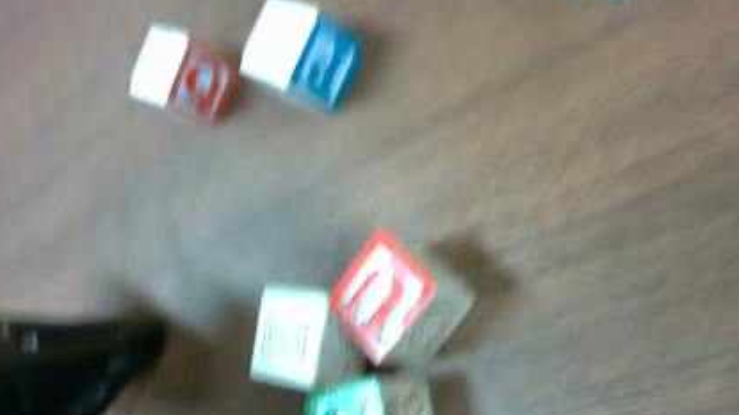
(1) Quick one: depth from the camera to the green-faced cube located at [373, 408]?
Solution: 17.4 cm
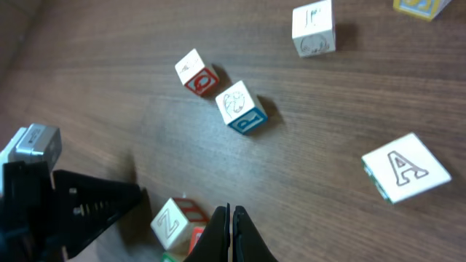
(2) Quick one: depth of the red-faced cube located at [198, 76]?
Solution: 23.1 cm
